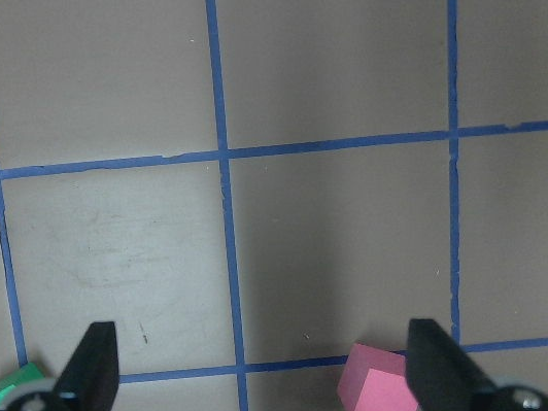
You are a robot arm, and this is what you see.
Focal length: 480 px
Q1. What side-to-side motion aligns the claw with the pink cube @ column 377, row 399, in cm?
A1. 13.4 centimeters to the right, more or less.

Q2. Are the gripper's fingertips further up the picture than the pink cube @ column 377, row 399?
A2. Yes.

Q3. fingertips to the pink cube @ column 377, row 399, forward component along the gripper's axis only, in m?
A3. 0.292 meters or so.

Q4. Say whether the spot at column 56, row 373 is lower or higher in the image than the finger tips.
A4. In the image, the spot at column 56, row 373 appears lower than the finger tips.

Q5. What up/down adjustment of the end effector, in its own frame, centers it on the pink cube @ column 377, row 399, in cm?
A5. It's 21.4 centimeters down.

